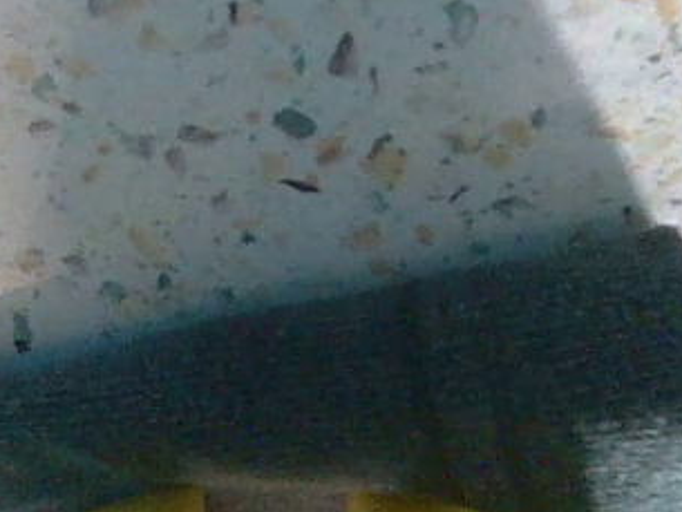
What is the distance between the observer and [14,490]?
8.8 centimetres

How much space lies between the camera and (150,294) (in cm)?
8.0

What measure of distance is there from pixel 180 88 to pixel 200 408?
0.099 ft

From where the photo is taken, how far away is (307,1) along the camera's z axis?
0.216 feet

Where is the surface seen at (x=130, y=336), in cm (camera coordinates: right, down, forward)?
(-2.0, 0.8, 8.3)

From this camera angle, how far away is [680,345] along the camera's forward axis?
0.076 meters

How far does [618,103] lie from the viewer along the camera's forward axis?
7.1 cm

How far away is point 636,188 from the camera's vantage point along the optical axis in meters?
0.075

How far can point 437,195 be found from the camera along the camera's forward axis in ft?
0.247

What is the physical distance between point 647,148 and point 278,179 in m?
0.030

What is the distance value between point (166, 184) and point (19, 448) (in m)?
0.032

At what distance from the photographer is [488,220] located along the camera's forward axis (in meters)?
0.077

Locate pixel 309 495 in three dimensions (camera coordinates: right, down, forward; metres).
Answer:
(-0.003, 0.025, 0.092)

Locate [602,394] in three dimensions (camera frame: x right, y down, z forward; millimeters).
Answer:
(22, 12, 78)

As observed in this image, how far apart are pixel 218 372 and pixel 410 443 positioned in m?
0.019

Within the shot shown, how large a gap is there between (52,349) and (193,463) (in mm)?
18

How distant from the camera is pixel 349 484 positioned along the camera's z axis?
0.286 feet

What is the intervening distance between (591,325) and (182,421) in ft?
0.124
